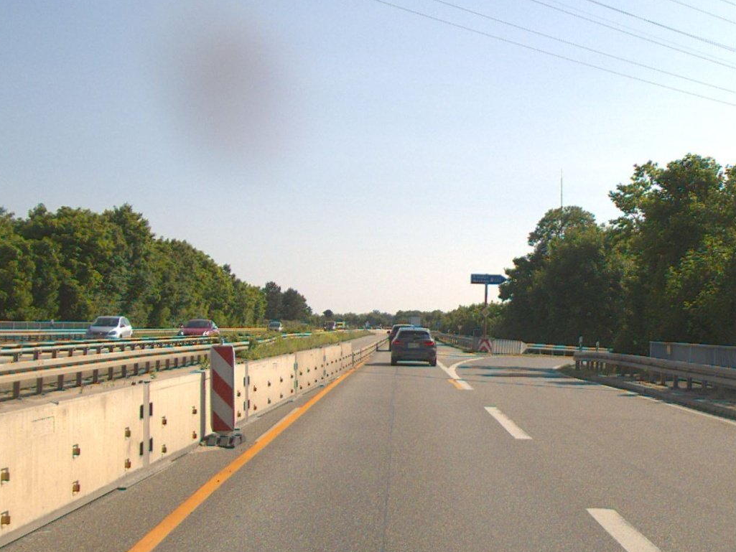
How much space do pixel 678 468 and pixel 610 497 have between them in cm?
254

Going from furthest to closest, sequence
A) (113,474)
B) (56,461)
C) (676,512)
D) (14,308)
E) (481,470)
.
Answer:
(14,308) → (481,470) → (113,474) → (676,512) → (56,461)

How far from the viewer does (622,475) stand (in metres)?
11.7

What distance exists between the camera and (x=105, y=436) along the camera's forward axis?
10.0 meters

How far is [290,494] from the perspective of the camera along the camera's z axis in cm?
1019

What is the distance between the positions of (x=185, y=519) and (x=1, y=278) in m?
67.8

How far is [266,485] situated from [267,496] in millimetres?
652

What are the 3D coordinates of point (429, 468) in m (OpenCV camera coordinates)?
(0.65, 1.95, 12.24)

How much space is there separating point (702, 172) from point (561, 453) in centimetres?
3061

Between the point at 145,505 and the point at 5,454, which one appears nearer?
the point at 5,454

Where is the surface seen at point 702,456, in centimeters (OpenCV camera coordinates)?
(397, 205, 1351)

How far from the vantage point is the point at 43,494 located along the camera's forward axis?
8.60 metres

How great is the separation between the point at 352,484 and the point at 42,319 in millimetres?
70869

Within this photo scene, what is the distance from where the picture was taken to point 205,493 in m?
10.4

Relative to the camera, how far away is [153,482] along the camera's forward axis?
36.4 ft

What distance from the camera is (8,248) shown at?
2997 inches

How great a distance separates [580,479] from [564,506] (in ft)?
5.74

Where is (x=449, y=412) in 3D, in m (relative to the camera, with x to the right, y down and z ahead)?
(1.41, 2.23, 19.84)

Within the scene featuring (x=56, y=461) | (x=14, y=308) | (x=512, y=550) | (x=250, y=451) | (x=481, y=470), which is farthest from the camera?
(x=14, y=308)

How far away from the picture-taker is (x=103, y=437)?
1003cm

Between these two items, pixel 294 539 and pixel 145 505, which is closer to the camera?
pixel 294 539

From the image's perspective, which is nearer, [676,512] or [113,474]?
[676,512]

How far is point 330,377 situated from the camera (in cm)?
3033
